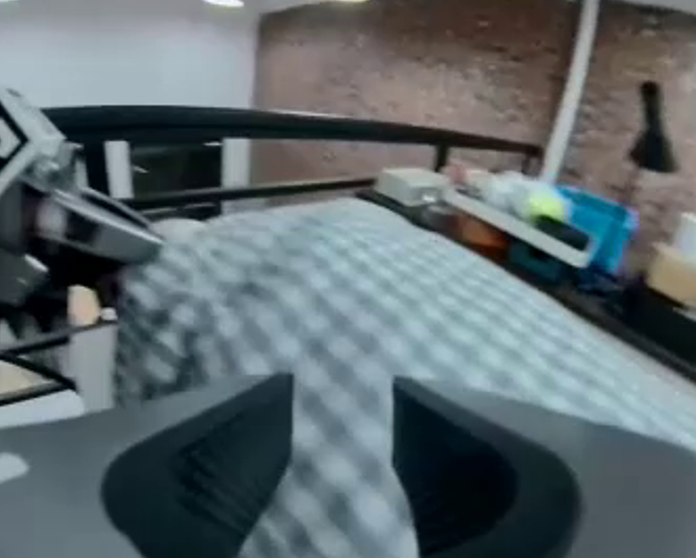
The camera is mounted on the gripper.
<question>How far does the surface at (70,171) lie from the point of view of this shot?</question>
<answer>I'd estimate 0.21 meters.</answer>
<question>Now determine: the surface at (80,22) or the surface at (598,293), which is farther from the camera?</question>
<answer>My answer is the surface at (80,22).</answer>
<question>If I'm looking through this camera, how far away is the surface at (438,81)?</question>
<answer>Maybe 2.86 meters.</answer>
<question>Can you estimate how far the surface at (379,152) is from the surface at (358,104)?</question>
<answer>Looks like 0.76 meters.</answer>
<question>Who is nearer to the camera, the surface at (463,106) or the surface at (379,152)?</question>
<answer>The surface at (463,106) is nearer the lens.</answer>
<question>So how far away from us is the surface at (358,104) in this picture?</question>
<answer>It's roughly 3.74 meters from the lens.</answer>
